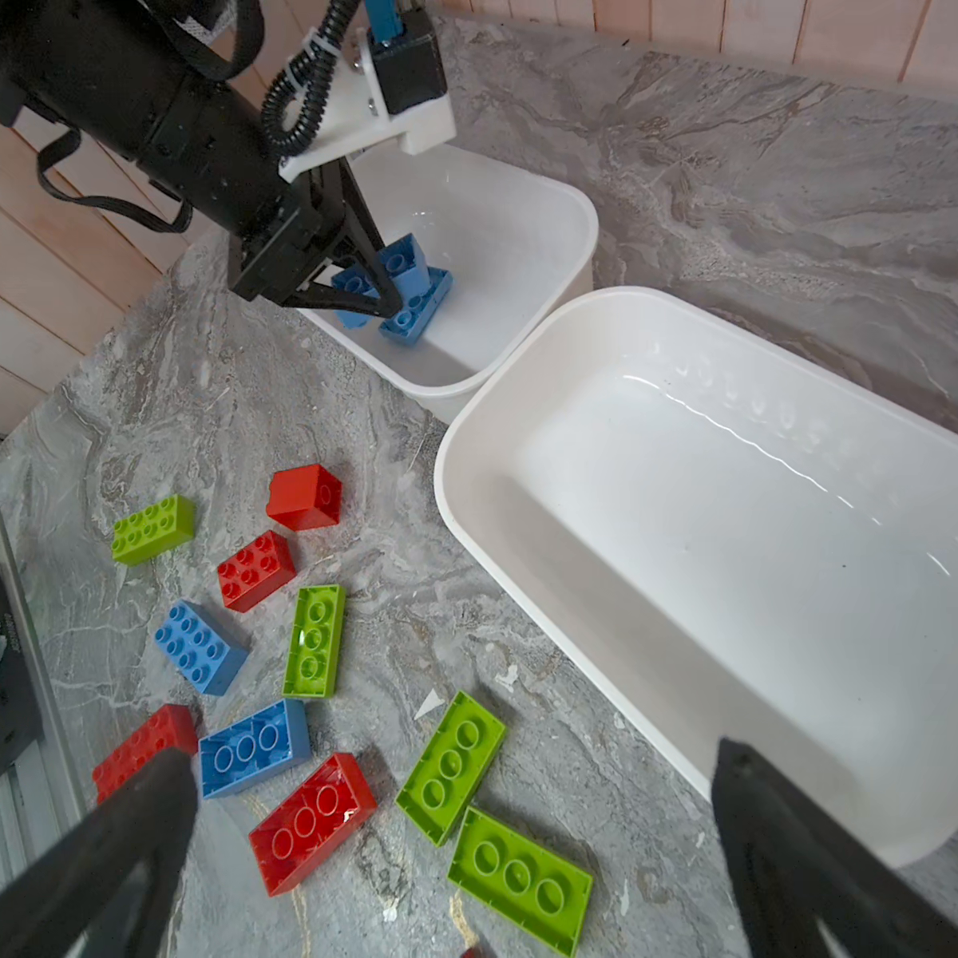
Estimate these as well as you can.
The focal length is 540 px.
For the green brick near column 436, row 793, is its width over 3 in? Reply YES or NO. NO
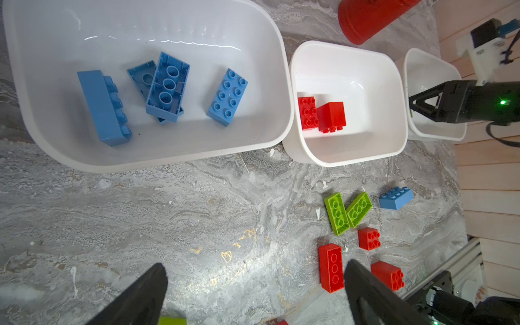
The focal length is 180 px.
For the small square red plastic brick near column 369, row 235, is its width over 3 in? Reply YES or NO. NO
